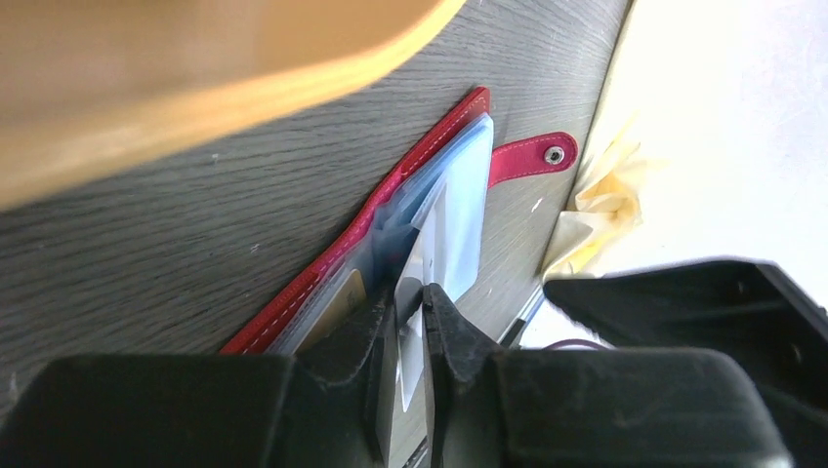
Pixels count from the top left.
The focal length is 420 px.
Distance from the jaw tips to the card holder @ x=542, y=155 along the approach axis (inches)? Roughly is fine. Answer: 3 in
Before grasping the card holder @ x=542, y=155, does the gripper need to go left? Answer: No
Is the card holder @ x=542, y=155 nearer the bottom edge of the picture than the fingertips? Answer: No
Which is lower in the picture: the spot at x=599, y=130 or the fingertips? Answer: The fingertips
